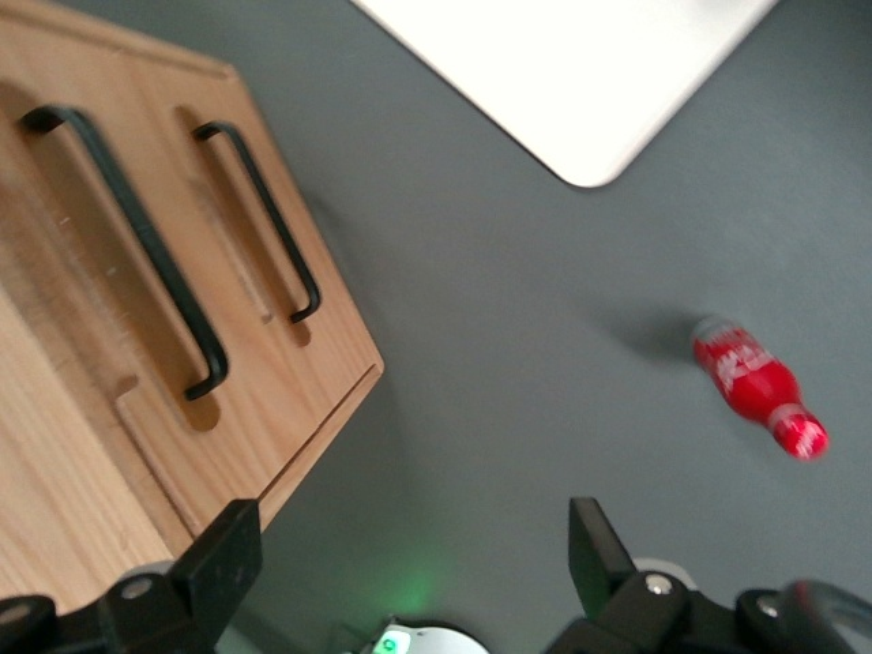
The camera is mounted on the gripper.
Operator: Looking at this frame, how far are the fingertips from the black handle near (49, 116)? (Unit: centimetres) Tell me briefly.
Robot: I'd put it at 27.0 cm.
Operator: Looking at this frame, how far are the fingertips from the bottle near (758, 387)? (Unit: centimetres) Tell me briefly.
Robot: I'd put it at 35.7 cm.
